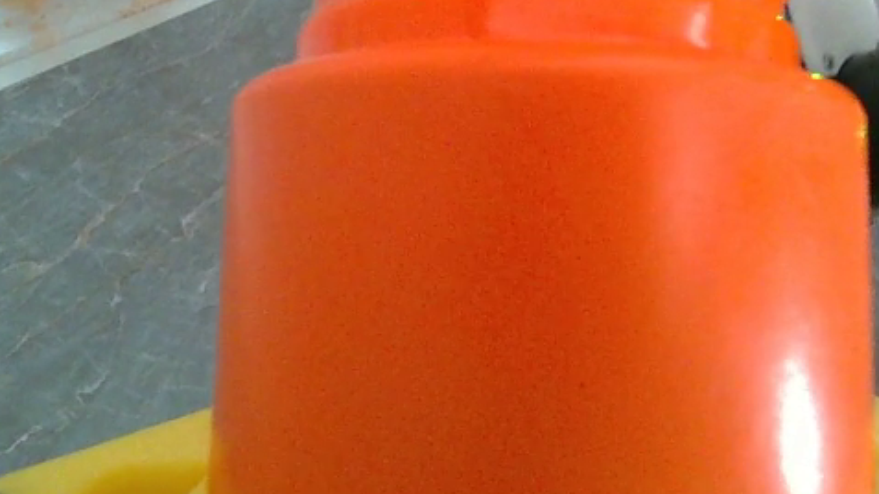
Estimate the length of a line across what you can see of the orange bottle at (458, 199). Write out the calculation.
Actual size ~ 5.3 cm
Edge pixels: (229, 199), (867, 199)
Apparent size = 867 - 229 = 638 px
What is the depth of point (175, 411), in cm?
31.4
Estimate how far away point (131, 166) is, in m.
0.401
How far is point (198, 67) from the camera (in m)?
0.465
